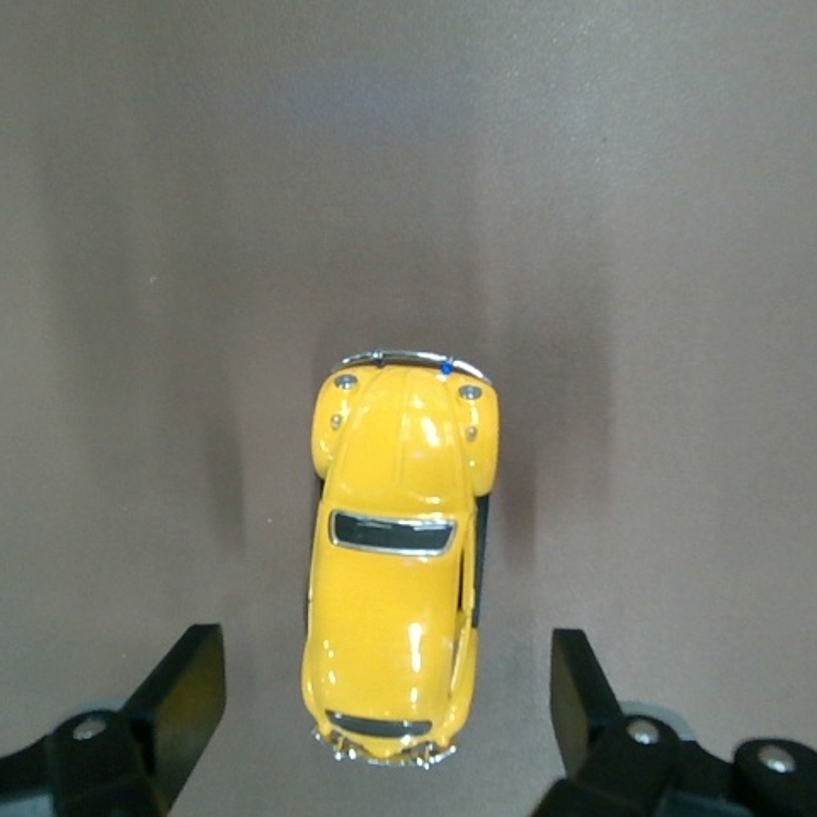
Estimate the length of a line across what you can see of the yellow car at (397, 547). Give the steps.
Real span ≈ 10.7 cm
Edges: (382, 763), (411, 352)
Span in pixels = √((411 − 382)² + (763 − 352)²) = 412 px
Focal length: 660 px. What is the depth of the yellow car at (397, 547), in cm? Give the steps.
Depth = focal length × real span / span in pixels = 660 × 10.7 / 412 = 17.1 cm
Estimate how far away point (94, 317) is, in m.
0.18
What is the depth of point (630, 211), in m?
0.17
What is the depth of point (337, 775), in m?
0.20
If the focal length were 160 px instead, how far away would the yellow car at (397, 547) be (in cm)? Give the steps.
Depth = focal length × real span / span in pixels = 160 × 10.7 / 412 = 4.2 cm
